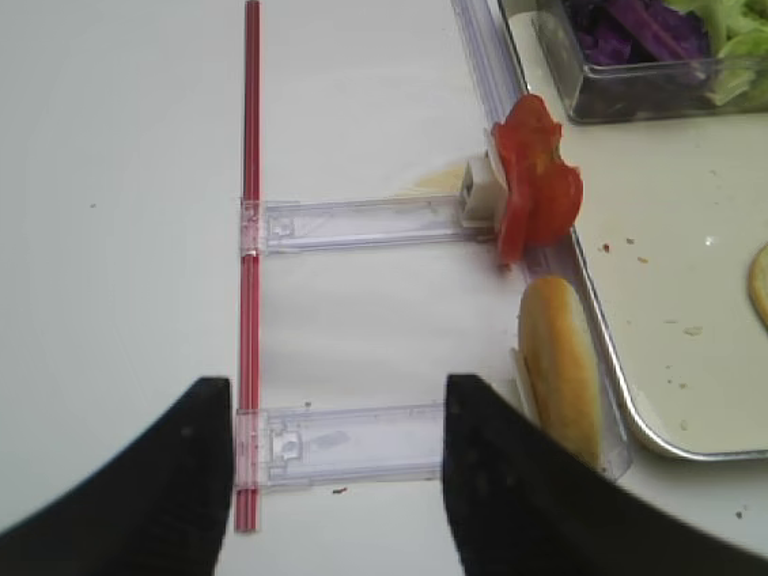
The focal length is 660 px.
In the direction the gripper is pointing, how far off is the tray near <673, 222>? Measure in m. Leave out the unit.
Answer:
0.278
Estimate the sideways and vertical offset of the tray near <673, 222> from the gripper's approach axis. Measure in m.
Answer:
0.204 right, 0.050 down
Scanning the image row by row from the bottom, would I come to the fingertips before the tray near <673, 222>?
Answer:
yes
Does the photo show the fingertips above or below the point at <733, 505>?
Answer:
above
